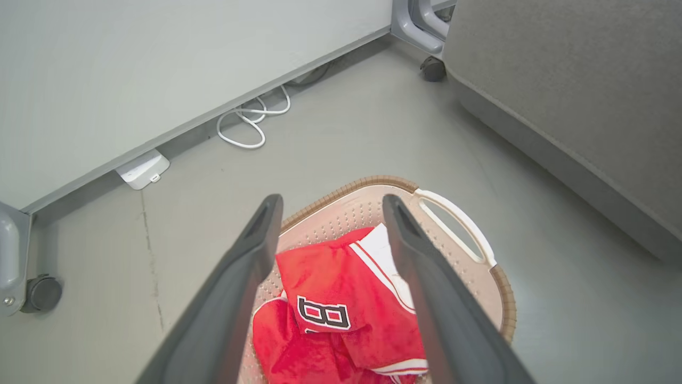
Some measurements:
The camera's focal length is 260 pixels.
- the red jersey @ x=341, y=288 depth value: 320 mm
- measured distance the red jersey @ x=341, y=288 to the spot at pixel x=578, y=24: 421 mm
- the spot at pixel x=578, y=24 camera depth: 288 mm
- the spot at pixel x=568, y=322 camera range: 354 mm
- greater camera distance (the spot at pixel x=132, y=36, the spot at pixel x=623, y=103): The spot at pixel x=132, y=36
